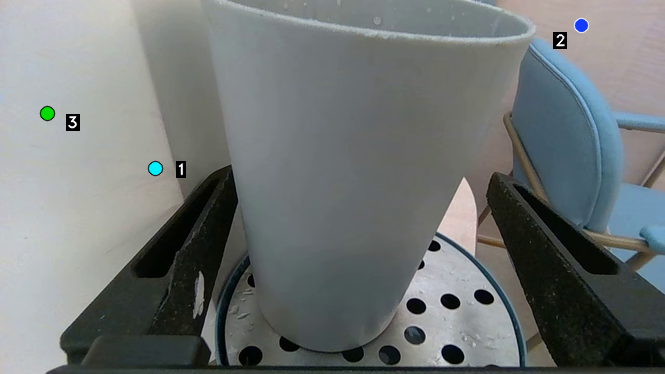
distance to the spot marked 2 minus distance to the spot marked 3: 775mm.
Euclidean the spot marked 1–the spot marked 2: 1111mm.
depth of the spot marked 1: 106mm.
